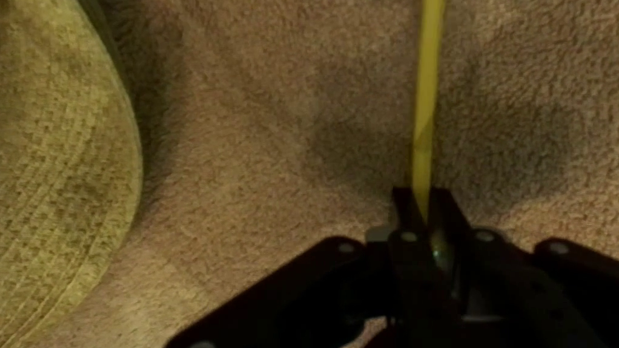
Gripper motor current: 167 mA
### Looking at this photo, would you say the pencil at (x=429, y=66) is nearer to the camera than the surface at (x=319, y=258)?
Nope.

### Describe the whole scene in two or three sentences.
A black gripper at the bottom is over a thin yellow stick-like object that runs up to the top edge. The surface below is a fuzzy, brownish fabric like a towel. On the left is part of a rounded, yellowish object with a woven or ribbed texture.

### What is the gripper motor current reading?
167 mA

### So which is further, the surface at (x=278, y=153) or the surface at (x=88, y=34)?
The surface at (x=278, y=153) lies farther out.

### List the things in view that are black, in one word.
Gripper

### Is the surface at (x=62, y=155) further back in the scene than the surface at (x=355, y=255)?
Yep.

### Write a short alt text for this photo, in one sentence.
A robot gripper with a thin yellow stick between its jaws, above a fuzzy brown cloth.

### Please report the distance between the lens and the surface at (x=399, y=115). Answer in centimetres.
Somewhere near 16.7 centimetres.

